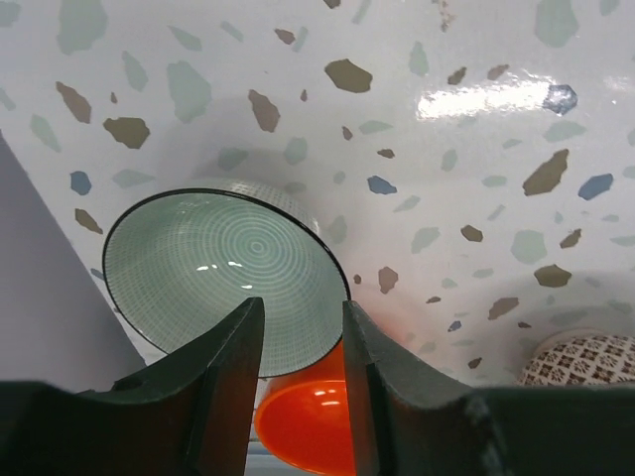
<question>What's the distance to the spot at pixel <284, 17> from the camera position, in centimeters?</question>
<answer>Roughly 15.9 centimeters from the viewpoint.</answer>
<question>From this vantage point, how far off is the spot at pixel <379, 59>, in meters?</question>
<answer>It's about 0.165 meters away.</answer>
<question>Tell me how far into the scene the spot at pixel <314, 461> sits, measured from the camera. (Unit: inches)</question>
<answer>Close to 10.3 inches.</answer>
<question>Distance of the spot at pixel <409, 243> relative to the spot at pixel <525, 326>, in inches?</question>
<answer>It's about 4.0 inches.</answer>
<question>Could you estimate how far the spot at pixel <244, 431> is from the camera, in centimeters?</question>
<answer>Roughly 10.6 centimeters from the viewpoint.</answer>
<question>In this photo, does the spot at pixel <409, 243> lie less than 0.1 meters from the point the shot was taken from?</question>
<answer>No</answer>
